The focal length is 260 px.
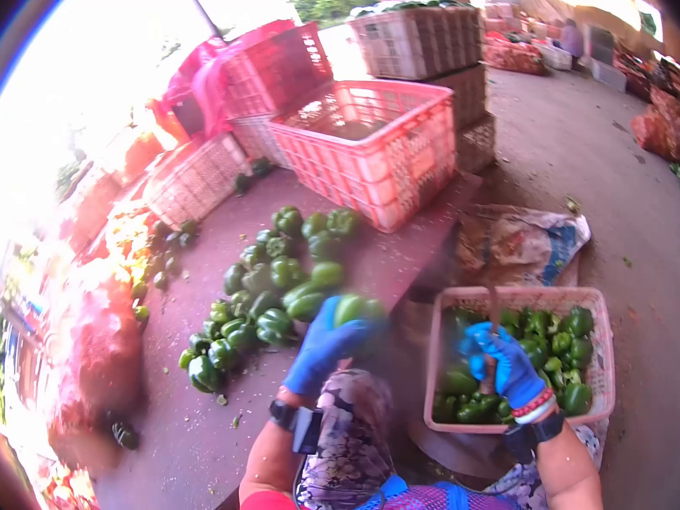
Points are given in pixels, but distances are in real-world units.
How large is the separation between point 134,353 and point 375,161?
0.999 meters

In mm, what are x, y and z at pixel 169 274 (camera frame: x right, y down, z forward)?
(-726, 70, 942)

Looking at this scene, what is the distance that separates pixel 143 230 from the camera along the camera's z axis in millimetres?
1024

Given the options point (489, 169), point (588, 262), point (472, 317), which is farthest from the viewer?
point (489, 169)

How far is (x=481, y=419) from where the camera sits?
45.8cm

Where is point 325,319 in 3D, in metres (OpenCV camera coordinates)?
(-0.022, 0.096, 0.382)

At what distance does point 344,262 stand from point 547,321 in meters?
0.606

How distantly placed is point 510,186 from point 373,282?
104.3 centimetres

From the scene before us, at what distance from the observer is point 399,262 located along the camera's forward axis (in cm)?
62.8

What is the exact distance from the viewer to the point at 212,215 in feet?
3.557

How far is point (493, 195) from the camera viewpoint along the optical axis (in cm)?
114.1

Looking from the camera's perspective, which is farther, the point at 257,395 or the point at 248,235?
the point at 248,235

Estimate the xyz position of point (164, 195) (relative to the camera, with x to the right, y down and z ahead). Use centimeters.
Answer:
(-75.5, -26.5, 92.2)

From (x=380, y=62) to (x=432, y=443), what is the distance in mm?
1330

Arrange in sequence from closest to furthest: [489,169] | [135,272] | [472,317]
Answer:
[472,317] < [135,272] < [489,169]

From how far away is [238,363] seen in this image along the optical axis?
0.601 metres

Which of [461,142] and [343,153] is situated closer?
[343,153]

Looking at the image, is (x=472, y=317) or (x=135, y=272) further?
(x=135, y=272)

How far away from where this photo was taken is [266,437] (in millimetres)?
289

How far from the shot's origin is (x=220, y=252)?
934 mm

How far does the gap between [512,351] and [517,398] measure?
8.0cm

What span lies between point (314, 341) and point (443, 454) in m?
0.630

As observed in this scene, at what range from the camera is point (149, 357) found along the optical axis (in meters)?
0.745
